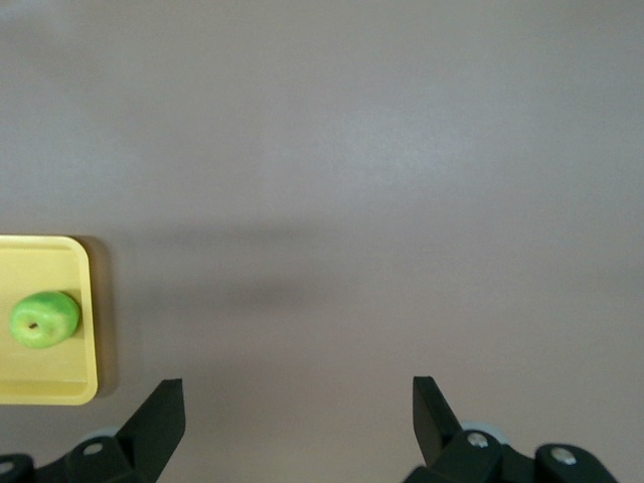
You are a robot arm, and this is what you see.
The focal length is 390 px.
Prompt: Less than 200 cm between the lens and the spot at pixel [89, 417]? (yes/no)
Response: yes

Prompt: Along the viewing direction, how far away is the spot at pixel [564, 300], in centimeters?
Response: 59 cm

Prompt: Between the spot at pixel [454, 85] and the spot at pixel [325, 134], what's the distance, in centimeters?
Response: 19 cm

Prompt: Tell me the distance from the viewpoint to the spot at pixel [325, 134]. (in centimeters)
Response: 56 cm

